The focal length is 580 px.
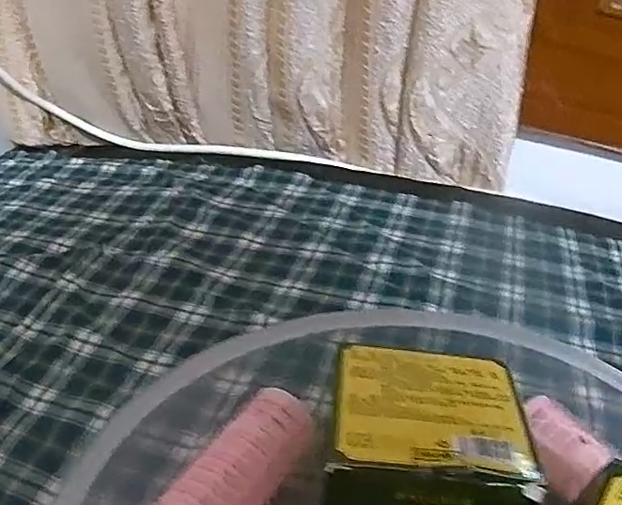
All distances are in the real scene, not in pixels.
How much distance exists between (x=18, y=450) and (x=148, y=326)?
8.9cm

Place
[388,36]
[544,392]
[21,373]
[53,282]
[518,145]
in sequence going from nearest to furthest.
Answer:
[544,392] < [21,373] < [53,282] < [388,36] < [518,145]

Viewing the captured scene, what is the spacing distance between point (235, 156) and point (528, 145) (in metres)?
0.224

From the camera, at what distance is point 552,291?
306 mm

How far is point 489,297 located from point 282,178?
7.23 inches

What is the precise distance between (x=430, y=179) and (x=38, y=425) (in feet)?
1.088

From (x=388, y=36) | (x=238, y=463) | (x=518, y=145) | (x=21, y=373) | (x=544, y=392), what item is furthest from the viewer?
(x=518, y=145)

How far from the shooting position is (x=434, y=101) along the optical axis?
1.289ft

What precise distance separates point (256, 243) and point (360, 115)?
143mm

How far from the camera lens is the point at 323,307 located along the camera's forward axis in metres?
0.286

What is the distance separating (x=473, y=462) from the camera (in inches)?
6.00

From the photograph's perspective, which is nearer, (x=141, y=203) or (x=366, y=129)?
(x=141, y=203)

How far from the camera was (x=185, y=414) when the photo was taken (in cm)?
18.8

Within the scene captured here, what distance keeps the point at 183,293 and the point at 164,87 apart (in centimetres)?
20.7

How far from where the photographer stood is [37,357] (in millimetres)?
243

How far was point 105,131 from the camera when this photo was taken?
1.542ft

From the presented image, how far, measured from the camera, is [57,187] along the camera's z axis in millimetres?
405

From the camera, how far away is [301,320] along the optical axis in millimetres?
219

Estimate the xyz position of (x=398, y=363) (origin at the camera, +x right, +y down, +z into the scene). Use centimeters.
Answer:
(3.0, 3.8, 19.2)

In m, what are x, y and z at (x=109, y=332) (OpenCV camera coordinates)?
(-0.096, 0.035, 0.260)

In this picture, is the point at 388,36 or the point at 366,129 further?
the point at 366,129

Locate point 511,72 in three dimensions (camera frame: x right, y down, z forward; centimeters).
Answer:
(13.3, -12.8, 36.7)

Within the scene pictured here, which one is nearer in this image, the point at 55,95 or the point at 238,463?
the point at 238,463
